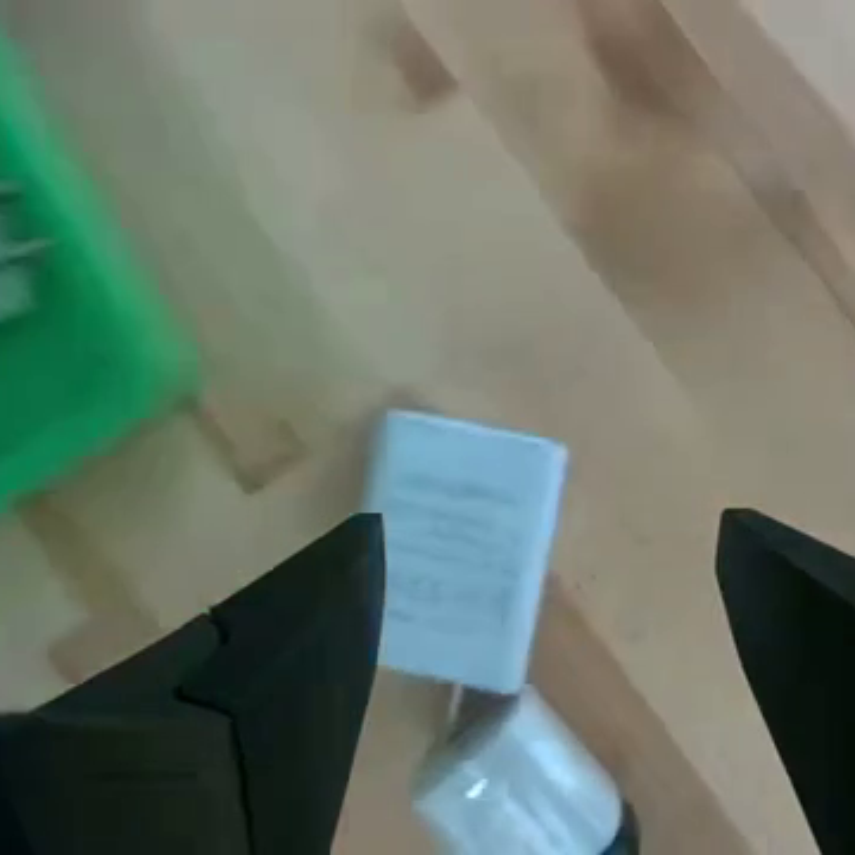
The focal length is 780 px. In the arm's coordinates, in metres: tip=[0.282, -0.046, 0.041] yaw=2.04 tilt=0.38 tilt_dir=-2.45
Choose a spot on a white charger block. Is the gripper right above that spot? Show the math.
White charger block: pixel (464, 547)
Where the gripper would land: (568, 514)
Offset right in the image ≈ -0.019 m
Offset up in the image ≈ -0.004 m
Image right, in the arm's axes = (cos(yaw), sin(yaw)) = (cos(2.04), sin(2.04)) = (-0.452, 0.892)
Image up, in the arm's axes = (-sin(yaw), cos(yaw)) = (-0.892, -0.452)
Move = offset right × image right + offset up × image up = -0.019 × (-0.452, 0.892) + (-0.004) × (-0.892, -0.452) = (0.012, -0.015) m
Goal = tip + move = (0.282, -0.046) + (0.012, -0.015) = (0.294, -0.061) m
Distance to move = √(0.012² + (-0.015)²) = 0.019 m
Lined up (within 0.02 m)? 0.019 < 0.02, so yes
